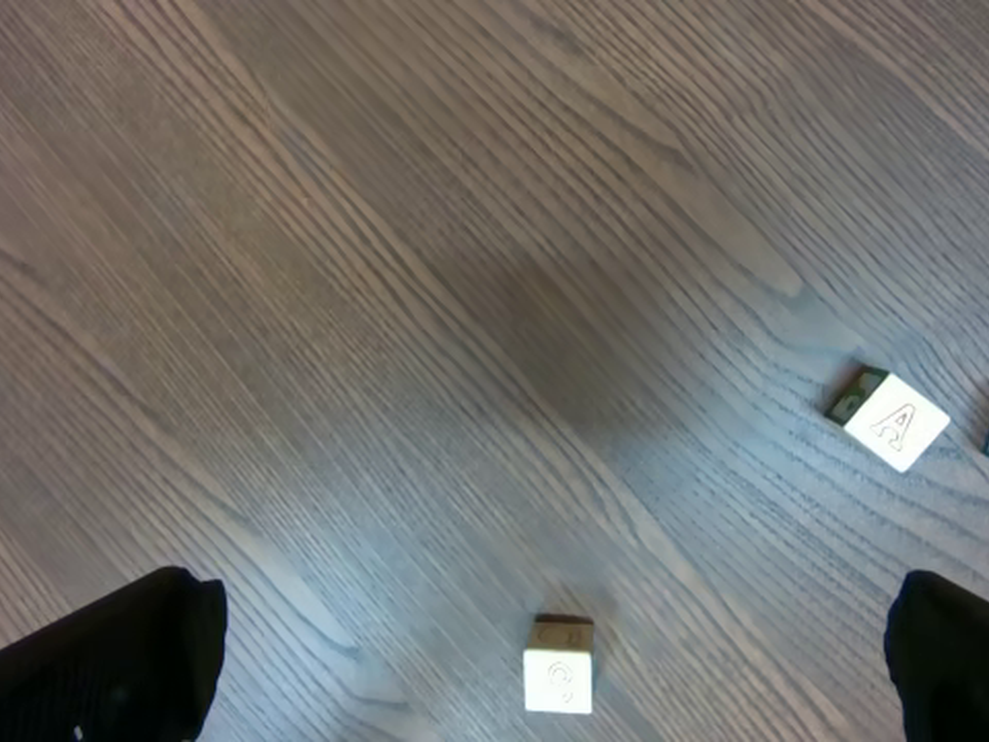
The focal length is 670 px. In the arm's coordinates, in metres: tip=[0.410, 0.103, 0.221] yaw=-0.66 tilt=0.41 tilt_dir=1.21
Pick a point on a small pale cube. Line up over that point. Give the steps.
Small pale cube: pixel (557, 656)
Going straight down, the gripper lands at: (588, 414)
Gap right in the image ≈ -0.011 m
Gap up in the image ≈ -0.108 m
Image right, in the arm's axes = (cos(yaw), sin(yaw)) = (cos(-0.66), sin(-0.66)) = (0.790, -0.613)
Image up, in the arm's axes = (-sin(yaw), cos(yaw)) = (0.613, 0.790)
Move = gap right · image right + gap up · image up = -0.011 · (0.790, -0.613) + (-0.108) · (0.613, 0.790) = (-0.075, -0.079) m
Goal = tip + move = (0.410, 0.103) + (-0.075, -0.079) = (0.335, 0.024) m
Distance to move = √((-0.075)² + (-0.079)²) = 0.109 m
Lined up already (within 0.02 m)? 0.109 ≥ 0.02, so no
